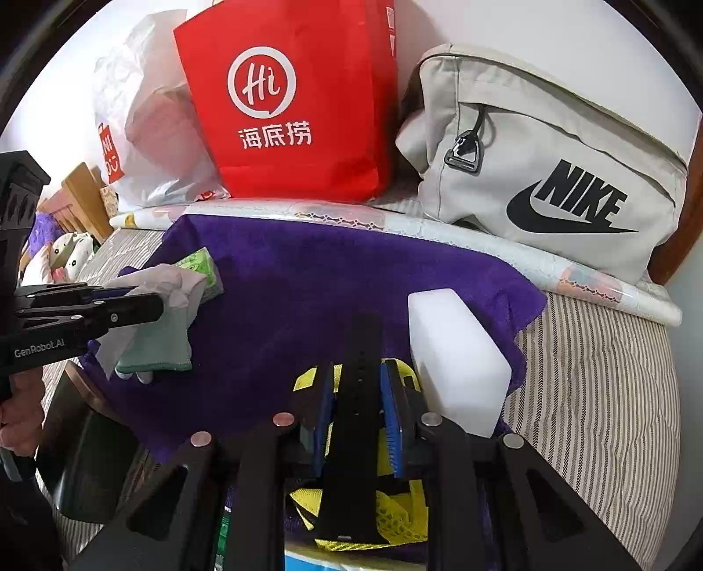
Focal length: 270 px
What distance separates the grey Nike bag at pixel [549, 176] from the point at [346, 438]?
=> around 23.3 centimetres
Tell me the distance between the white foam block at pixel [457, 360] and the point at [246, 193].
=> around 33.3 centimetres
Looking at this photo, what's the depth of the point at [529, 491]?
=> around 4.3 centimetres
What's the camera's distance to the grey Nike bag at pixel [549, 176]?
=> around 16.2 centimetres
Along the viewing direction, how far away is the point at [246, 193]?
=> around 32.3 centimetres
distance camera the point at [346, 438]
=> around 10.3 centimetres
